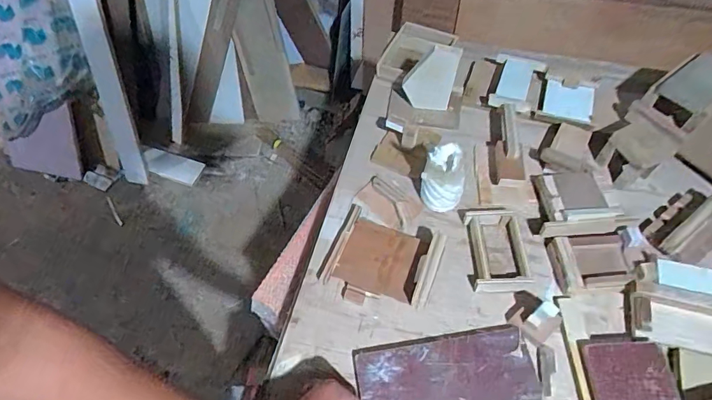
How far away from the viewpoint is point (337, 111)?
6.031 ft

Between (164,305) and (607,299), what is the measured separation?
1.269 meters

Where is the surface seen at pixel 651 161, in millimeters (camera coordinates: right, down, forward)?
(464, -61, 716)

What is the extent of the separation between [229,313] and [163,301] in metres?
0.225

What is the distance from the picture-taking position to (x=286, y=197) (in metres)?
1.643

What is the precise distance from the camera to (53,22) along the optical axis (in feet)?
4.947

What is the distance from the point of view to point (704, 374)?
572 mm

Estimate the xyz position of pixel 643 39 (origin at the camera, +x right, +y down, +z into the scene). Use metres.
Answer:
(0.780, -0.435, 1.237)

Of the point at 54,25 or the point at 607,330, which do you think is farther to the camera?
the point at 54,25

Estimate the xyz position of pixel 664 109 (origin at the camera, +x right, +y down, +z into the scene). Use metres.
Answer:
(0.498, -0.145, 0.736)

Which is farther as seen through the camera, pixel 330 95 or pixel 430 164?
pixel 330 95

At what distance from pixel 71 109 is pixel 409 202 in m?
1.505

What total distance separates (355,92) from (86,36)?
0.942 m

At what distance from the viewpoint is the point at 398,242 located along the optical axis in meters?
0.672

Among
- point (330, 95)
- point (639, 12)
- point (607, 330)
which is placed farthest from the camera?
point (330, 95)

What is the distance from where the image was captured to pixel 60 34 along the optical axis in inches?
60.26

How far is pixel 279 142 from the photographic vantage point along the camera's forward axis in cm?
177.2

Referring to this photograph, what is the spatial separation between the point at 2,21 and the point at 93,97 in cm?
36.8

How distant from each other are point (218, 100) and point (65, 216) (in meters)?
0.713

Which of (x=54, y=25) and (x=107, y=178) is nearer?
(x=54, y=25)

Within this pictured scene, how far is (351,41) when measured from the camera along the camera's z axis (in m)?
1.741

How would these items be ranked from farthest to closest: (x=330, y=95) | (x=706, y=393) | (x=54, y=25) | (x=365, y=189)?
(x=330, y=95) → (x=54, y=25) → (x=365, y=189) → (x=706, y=393)

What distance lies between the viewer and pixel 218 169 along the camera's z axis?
1730mm
